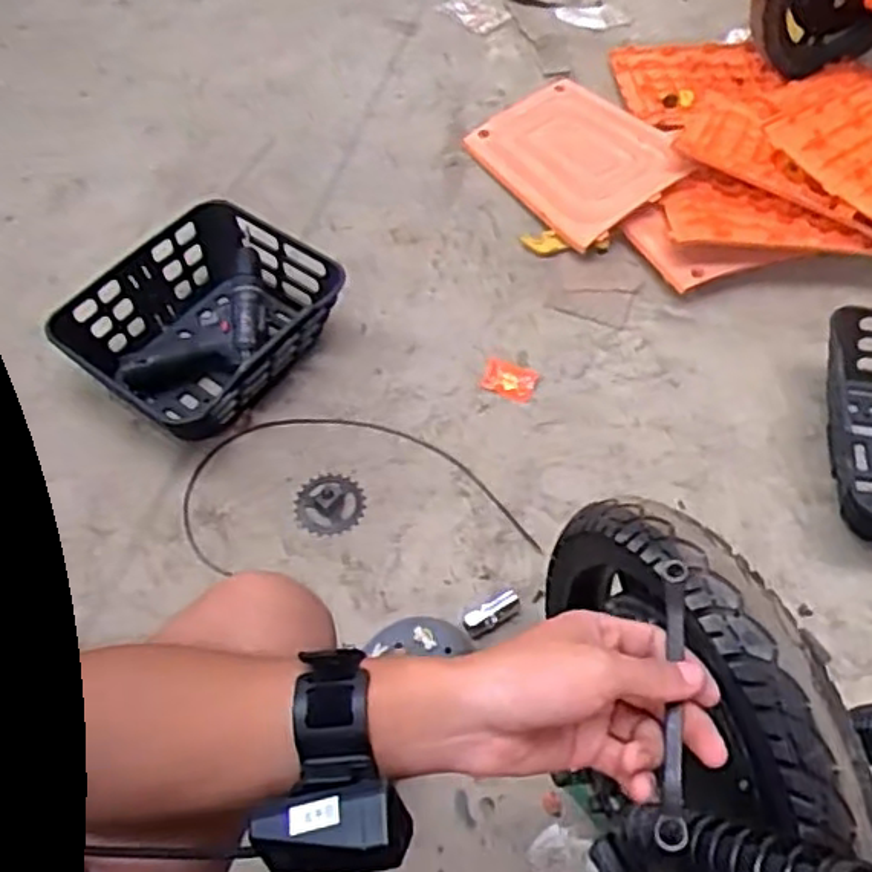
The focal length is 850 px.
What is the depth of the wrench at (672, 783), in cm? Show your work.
Edges: (672, 561), (670, 853)
Physical size parallel to the image plane ≈ 14.9 cm
Apparent size = √((672 - 670)² + (853 - 561)²) = 292 px
Depth = focal length · physical size / apparent size = 850 · 14.9 / 292 = 43.4 cm
